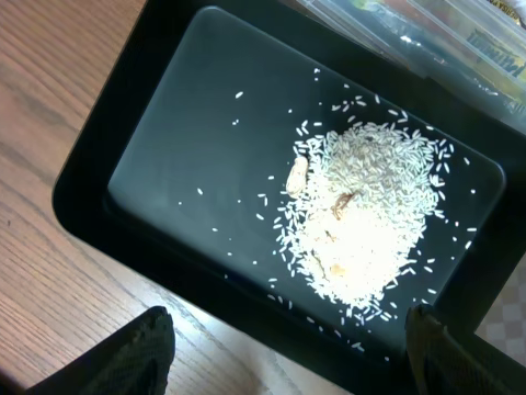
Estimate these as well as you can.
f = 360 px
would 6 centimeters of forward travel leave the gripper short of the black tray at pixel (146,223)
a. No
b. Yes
b
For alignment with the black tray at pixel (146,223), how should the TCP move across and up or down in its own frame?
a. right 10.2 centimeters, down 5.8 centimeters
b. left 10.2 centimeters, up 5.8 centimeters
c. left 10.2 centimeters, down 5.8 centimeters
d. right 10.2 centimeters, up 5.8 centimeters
c
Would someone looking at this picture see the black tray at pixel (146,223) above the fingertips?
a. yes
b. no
a
